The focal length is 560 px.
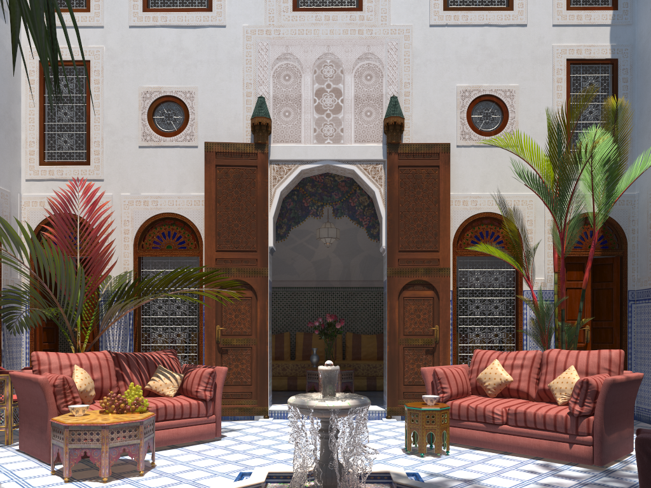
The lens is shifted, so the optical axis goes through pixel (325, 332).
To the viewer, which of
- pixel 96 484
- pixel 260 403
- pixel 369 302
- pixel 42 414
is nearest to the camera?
pixel 96 484

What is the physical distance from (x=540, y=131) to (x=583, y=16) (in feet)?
3.69

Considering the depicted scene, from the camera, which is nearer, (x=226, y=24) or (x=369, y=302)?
(x=226, y=24)

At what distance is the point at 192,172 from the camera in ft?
16.9

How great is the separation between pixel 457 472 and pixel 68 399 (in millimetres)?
2375

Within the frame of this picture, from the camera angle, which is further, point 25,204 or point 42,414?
point 25,204

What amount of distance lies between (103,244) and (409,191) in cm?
266

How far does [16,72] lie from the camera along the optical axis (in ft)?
16.7

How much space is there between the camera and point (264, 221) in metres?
5.06

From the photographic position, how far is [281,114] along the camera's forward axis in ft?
16.8

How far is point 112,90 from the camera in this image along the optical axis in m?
5.15

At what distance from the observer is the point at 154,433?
335 centimetres

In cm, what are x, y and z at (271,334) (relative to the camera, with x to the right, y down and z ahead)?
(-52, 2, 533)

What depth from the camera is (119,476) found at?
10.3 feet

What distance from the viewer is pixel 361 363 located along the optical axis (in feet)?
22.2

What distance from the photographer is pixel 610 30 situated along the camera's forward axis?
5.12 metres

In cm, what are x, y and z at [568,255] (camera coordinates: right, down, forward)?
(223, -70, 511)

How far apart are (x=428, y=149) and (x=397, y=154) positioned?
287mm

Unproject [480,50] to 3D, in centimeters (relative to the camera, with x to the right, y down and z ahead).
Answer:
(142, -259, 512)

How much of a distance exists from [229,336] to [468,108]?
119 inches

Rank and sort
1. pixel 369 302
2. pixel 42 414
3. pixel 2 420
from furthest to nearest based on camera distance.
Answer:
pixel 369 302, pixel 2 420, pixel 42 414

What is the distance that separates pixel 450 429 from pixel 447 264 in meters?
1.71

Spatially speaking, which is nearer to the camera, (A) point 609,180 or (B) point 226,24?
(A) point 609,180
